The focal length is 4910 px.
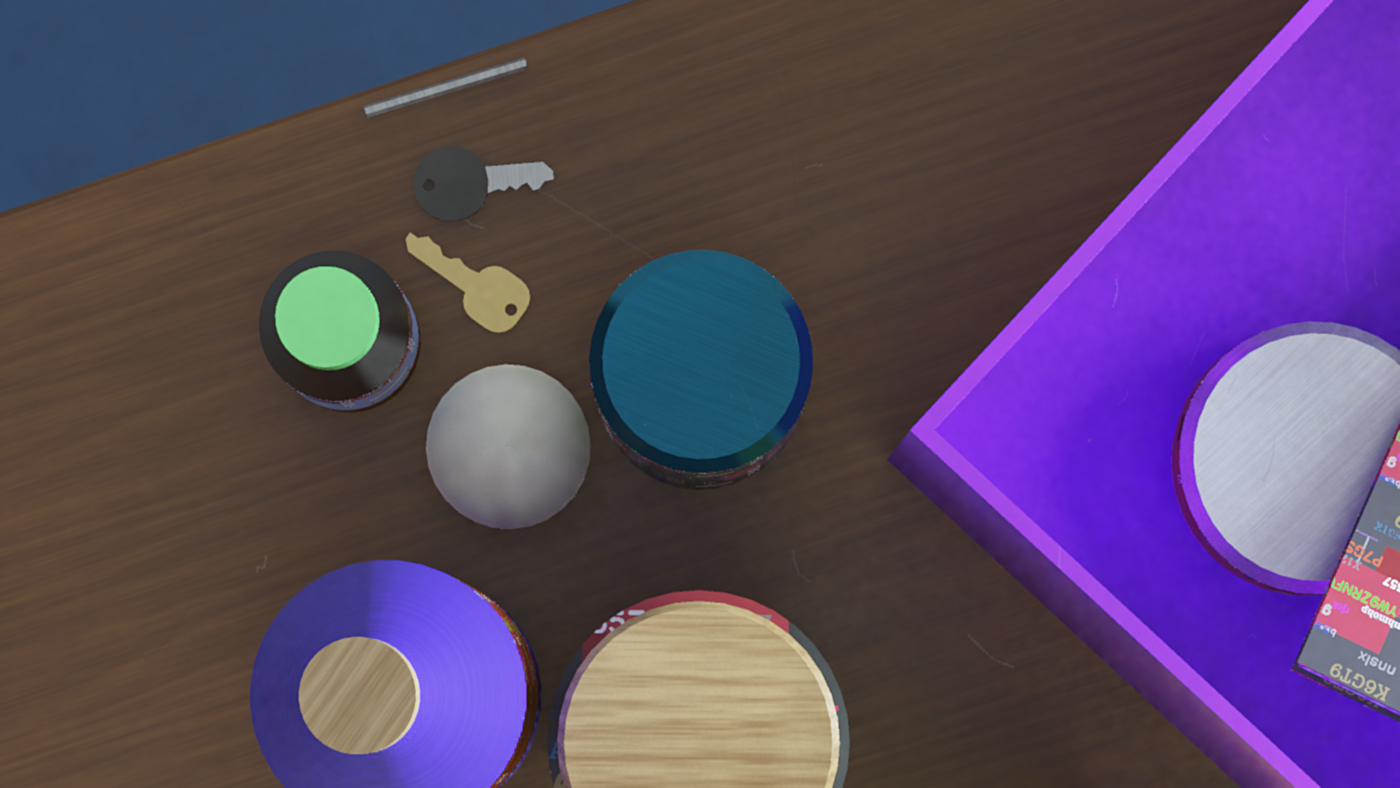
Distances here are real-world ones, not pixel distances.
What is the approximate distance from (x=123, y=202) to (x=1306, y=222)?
377 mm

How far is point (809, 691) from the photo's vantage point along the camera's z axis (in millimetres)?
1405

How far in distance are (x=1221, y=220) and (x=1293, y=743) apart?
0.17 meters

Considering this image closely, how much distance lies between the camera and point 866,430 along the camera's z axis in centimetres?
156.3

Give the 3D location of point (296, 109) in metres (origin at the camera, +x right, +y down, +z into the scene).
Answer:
(-0.197, -0.139, 2.395)

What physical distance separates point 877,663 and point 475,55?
23.3cm

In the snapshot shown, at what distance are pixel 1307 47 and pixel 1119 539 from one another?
0.553ft

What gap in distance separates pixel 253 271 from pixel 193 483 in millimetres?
70

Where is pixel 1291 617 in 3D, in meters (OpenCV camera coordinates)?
(0.188, 0.071, 1.556)

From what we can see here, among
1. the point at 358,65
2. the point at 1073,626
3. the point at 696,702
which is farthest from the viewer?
the point at 358,65

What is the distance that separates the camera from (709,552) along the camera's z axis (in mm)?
1560

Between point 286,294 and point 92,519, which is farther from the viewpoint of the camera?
point 92,519

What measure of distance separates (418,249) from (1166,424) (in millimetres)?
244

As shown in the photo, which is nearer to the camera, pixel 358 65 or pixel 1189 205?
pixel 1189 205

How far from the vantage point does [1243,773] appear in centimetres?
149.7

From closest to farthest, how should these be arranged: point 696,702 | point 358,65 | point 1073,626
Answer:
point 696,702 < point 1073,626 < point 358,65

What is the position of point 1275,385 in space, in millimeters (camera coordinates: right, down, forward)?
(179, -3, 1526)

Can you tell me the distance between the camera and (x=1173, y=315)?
1.56 meters

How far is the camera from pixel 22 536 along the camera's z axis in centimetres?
156.0

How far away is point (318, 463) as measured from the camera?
5.125 feet

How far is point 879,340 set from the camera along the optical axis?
1565 mm

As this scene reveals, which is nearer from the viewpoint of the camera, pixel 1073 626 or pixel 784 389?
pixel 784 389

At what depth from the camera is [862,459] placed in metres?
1.56
